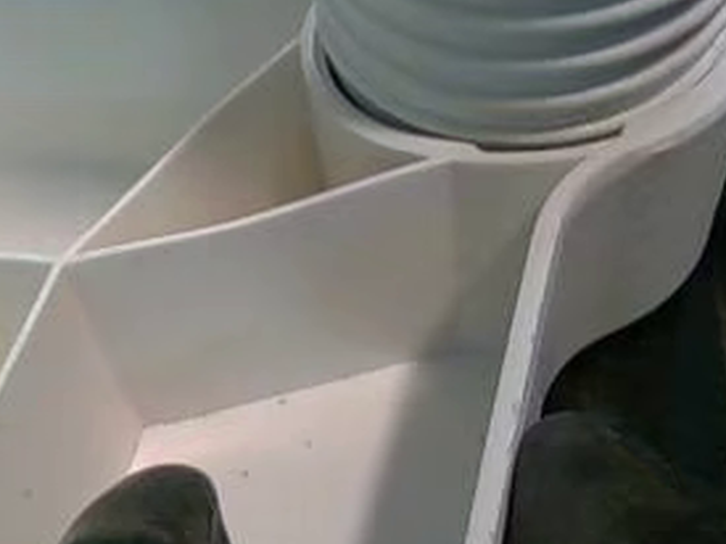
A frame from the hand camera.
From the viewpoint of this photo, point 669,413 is 15cm away.
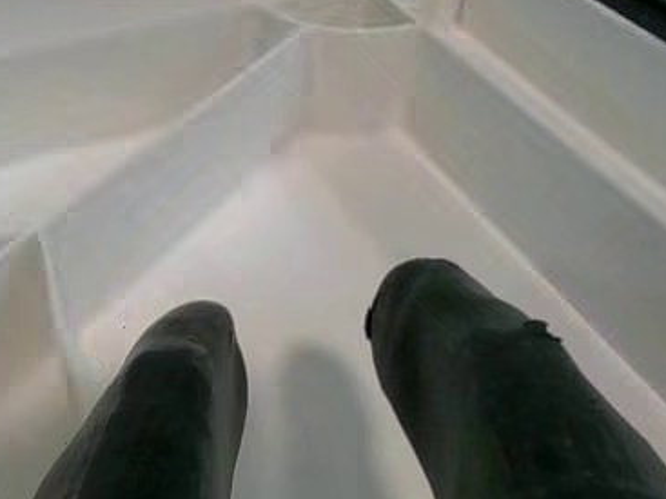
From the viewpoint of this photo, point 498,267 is 19cm away.
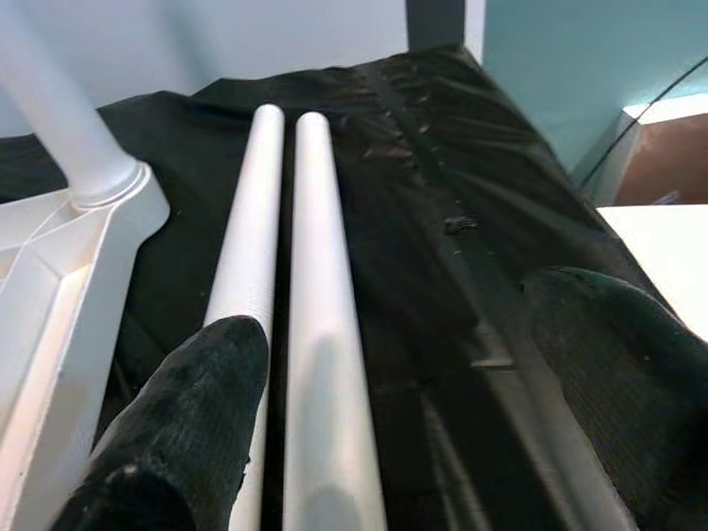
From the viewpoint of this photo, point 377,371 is 22cm away.
